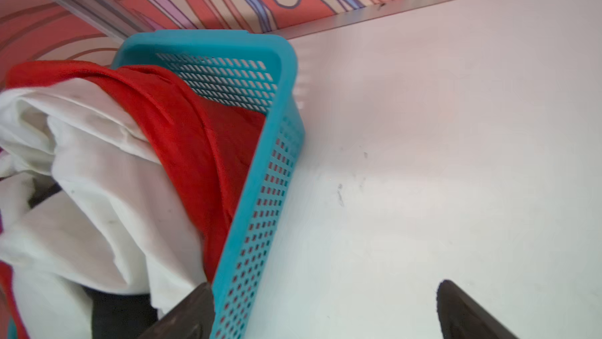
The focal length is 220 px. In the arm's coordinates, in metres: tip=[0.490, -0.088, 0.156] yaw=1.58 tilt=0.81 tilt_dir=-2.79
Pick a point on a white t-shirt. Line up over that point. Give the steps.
White t-shirt: at (87, 199)
Going straight down, the gripper lands at: (367, 265)
Error right in the image ≈ -0.164 m
Error up in the image ≈ 0.049 m
Image right, in the arm's axes = (cos(yaw), sin(yaw)) = (cos(1.58), sin(1.58)) = (-0.009, 1.000)
Image up, in the arm's axes = (-sin(yaw), cos(yaw)) = (-1.000, -0.009)
Move = error right × image right + error up × image up = -0.164 × (-0.009, 1.000) + 0.049 × (-1.000, -0.009) = (-0.048, -0.164) m
Target = tip + move = (0.490, -0.088) + (-0.048, -0.164) = (0.442, -0.252) m
Length of the move = √((-0.048)² + (-0.164)²) = 0.171 m
Lined up already (within 0.02 m)? 0.171 ≥ 0.02, so no
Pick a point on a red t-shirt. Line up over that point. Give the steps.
Red t-shirt: at (187, 139)
Going straight down, the gripper lands at: (367, 265)
Error right in the image ≈ -0.125 m
Error up in the image ≈ 0.098 m
Image right, in the arm's axes = (cos(yaw), sin(yaw)) = (cos(1.58), sin(1.58)) = (-0.009, 1.000)
Image up, in the arm's axes = (-sin(yaw), cos(yaw)) = (-1.000, -0.009)
Move = error right × image right + error up × image up = -0.125 × (-0.009, 1.000) + 0.098 × (-1.000, -0.009) = (-0.097, -0.126) m
Target = tip + move = (0.490, -0.088) + (-0.097, -0.126) = (0.393, -0.214) m
Length of the move = √((-0.097)² + (-0.126)²) = 0.159 m
Lined up already (within 0.02 m)? 0.159 ≥ 0.02, so no
